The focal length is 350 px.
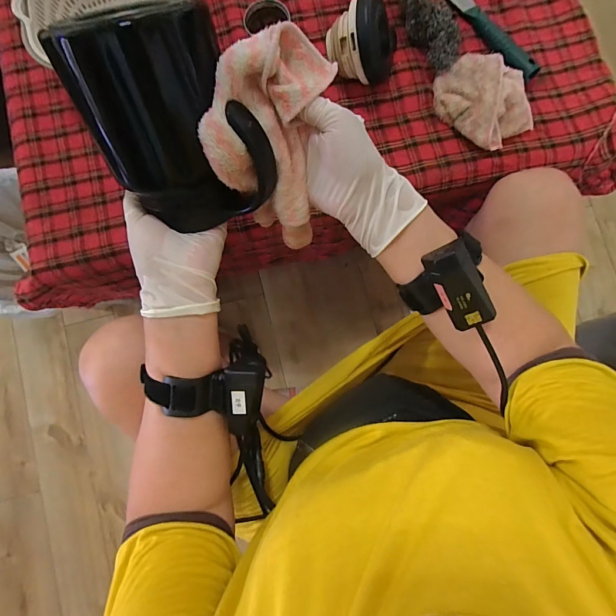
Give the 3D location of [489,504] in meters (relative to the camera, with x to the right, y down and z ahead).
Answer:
(0.113, 0.123, 0.220)

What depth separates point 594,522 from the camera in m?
0.190

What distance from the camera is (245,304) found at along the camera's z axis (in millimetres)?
899

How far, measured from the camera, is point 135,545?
29.1cm

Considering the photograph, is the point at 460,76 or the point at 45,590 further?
the point at 45,590

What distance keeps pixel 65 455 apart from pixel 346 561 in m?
0.886

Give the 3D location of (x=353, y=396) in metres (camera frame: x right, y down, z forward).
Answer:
(0.067, 0.131, 0.521)

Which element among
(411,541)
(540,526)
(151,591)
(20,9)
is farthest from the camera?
(20,9)

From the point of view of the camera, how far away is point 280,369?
873 millimetres

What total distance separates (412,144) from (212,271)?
0.314m

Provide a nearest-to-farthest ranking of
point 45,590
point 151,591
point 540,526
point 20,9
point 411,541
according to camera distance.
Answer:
1. point 540,526
2. point 411,541
3. point 151,591
4. point 20,9
5. point 45,590

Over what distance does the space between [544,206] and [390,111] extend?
0.222 meters

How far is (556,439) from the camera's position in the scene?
0.810 feet

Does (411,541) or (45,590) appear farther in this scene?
(45,590)

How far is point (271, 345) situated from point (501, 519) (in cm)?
70.2

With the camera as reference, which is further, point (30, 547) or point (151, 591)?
point (30, 547)

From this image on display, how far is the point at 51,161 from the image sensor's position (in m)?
0.449

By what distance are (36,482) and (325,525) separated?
0.930 m

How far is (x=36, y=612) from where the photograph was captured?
0.796m

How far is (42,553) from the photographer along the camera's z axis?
816mm

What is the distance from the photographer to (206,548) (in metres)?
0.292

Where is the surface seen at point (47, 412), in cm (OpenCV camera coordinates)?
(-63.0, 25.4, 85.4)

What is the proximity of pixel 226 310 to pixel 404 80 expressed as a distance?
633mm
